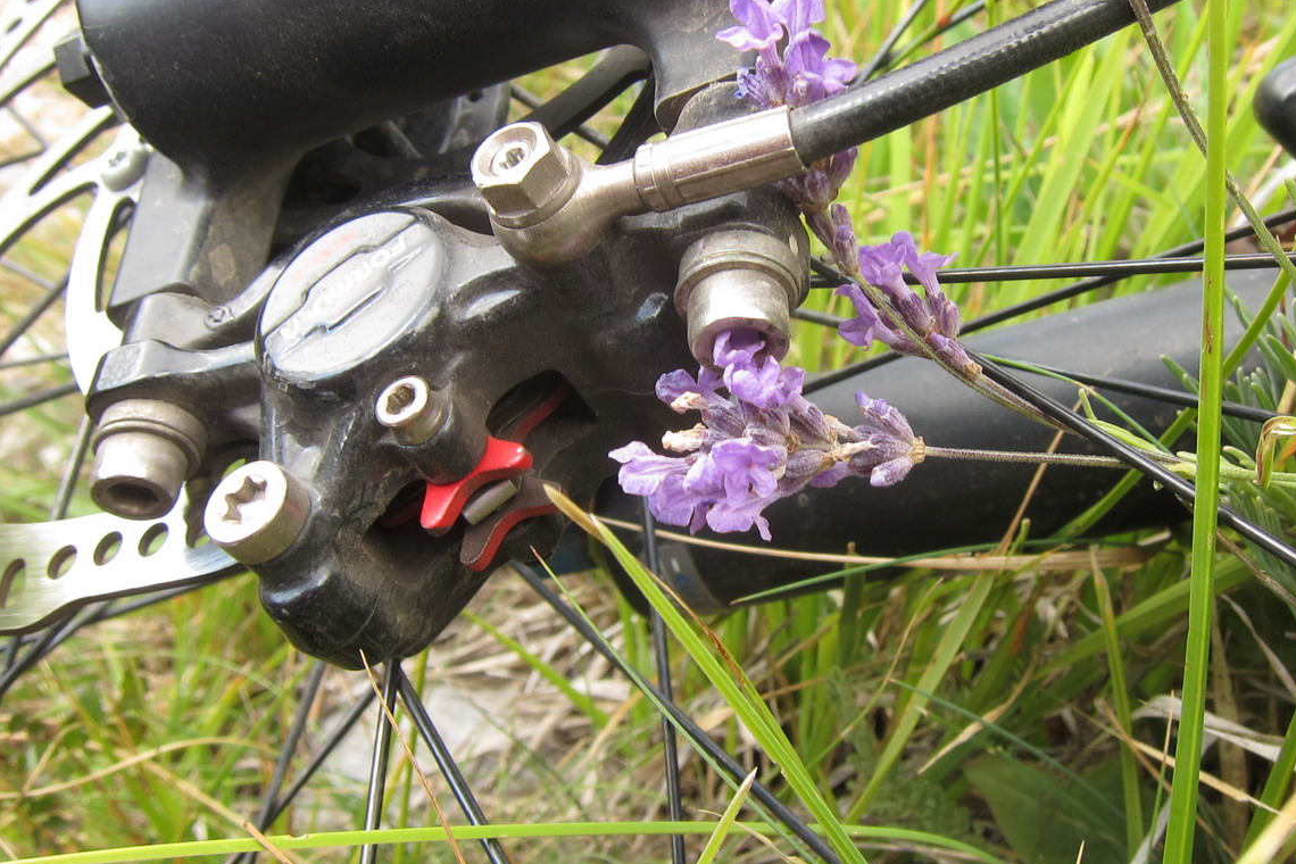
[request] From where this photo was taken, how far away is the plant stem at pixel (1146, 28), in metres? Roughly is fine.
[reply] Looks like 0.19 metres.
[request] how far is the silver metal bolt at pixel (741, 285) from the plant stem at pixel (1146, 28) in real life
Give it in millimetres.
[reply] It comes to 52 millimetres.
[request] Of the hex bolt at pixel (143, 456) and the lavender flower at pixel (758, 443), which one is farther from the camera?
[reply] The hex bolt, by depth.
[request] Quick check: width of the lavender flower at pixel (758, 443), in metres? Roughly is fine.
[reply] It's about 0.02 metres across.
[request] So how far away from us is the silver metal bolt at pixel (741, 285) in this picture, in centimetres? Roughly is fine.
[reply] 20 centimetres or so.
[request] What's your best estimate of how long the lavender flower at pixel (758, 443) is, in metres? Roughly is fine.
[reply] Maybe 0.03 metres.
